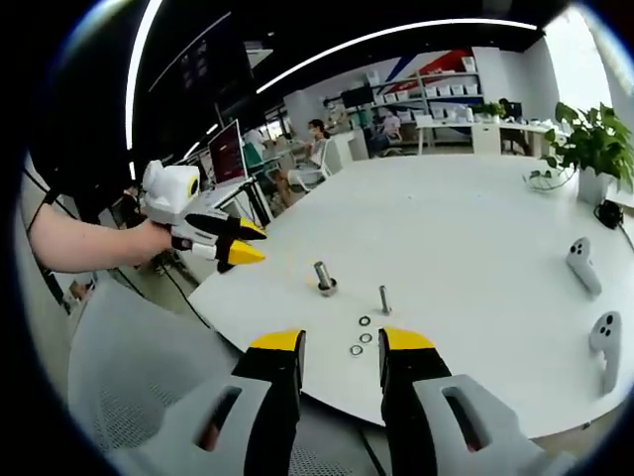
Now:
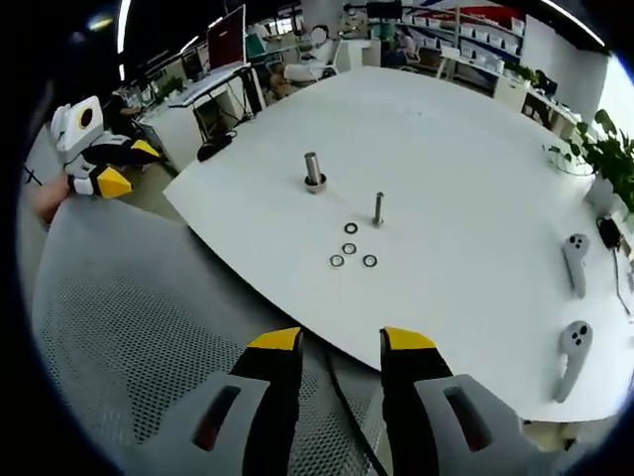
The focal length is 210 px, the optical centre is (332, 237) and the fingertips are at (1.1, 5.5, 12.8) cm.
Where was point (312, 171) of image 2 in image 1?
[323, 277]
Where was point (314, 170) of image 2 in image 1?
[324, 276]
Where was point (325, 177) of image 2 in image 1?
[335, 280]
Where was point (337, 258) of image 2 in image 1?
[356, 348]
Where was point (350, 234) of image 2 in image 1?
[364, 326]
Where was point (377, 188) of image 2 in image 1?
[381, 281]
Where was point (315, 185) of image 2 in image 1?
[328, 289]
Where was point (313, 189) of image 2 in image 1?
[326, 293]
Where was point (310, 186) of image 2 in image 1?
[323, 291]
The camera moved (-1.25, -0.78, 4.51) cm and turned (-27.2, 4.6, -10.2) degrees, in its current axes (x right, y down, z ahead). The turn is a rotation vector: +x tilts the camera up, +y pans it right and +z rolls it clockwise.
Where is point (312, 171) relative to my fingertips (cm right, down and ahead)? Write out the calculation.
Same point in image 1: (323, 277)
Lens distortion: small
With the camera's turn undone = (323, 277) rotated by (27.2, -4.6, 10.2) degrees = (307, 172)
Parallax in x = 307 − 312 = -5 px, too small to triangulate
Depth ≈ 30.7 cm
Right of the camera ≈ -3.1 cm
Down from the camera ≈ -10.0 cm
From the fingertips = (right, down, depth) − fingertips = (-3.1, -10.0, 30.7) − (1.1, 5.5, 12.8) = (-4.2, -15.5, 17.9) cm
Is that point where the fingertips would close? no
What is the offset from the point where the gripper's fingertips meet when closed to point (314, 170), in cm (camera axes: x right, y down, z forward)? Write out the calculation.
Same point in image 1: (324, 276)
Lens distortion: small
With the camera's turn undone = (324, 276) rotated by (27.2, -4.6, 10.2) degrees = (309, 171)
Parallax in x = 309 − 314 = -5 px, too small to triangulate
Depth ≈ 30.6 cm
Right of the camera ≈ -2.8 cm
Down from the camera ≈ -10.1 cm
From the fingertips = (right, down, depth) − fingertips = (-2.8, -10.1, 30.6) − (1.1, 5.5, 12.8) = (-3.9, -15.6, 17.8) cm
Is that point where the fingertips would close? no
